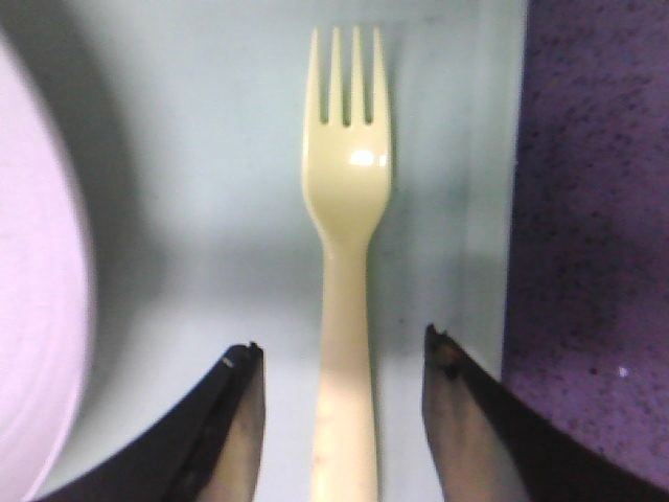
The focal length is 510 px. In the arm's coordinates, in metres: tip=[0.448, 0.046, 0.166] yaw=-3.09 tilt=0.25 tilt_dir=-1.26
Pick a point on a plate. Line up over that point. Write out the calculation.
Plate: at (45, 284)
Going straight down, the gripper lands at: (351, 327)
Offset right in the image: about -0.093 m
Offset up in the image: about 0.015 m
Image right, in the arm's axes = (cos(yaw), sin(yaw)) = (cos(-3.09), sin(-3.09)) = (-0.999, -0.052)
Image up, in the arm's axes = (-sin(yaw), cos(yaw)) = (0.052, -0.999)
Move = offset right * image right + offset up * image up = -0.093 * (-0.999, -0.052) + 0.015 * (0.052, -0.999) = (0.094, -0.010) m
Target = tip + move = (0.448, 0.046) + (0.094, -0.010) = (0.542, 0.036) m
Length of the move = sqrt(0.094^2 + (-0.010)^2) = 0.095 m
Already lined up (within 0.02 m)? 0.095 >= 0.02, so no
